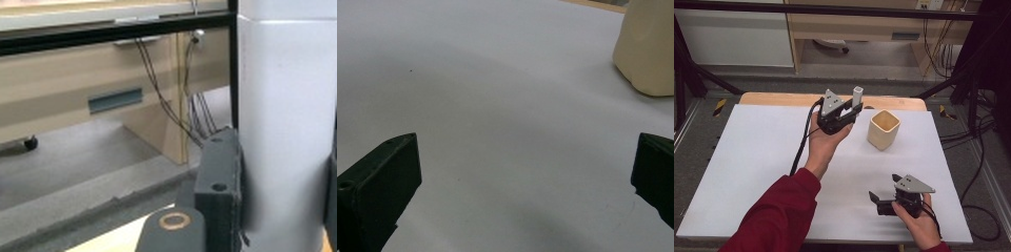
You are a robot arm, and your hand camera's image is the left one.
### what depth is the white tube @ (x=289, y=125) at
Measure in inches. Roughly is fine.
3

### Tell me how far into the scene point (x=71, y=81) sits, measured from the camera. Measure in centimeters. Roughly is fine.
138

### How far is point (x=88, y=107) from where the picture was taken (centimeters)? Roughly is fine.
145

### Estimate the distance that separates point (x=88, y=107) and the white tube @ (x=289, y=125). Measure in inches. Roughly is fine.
55

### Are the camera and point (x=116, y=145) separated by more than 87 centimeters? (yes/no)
Yes

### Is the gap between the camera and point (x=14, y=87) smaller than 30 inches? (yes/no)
No

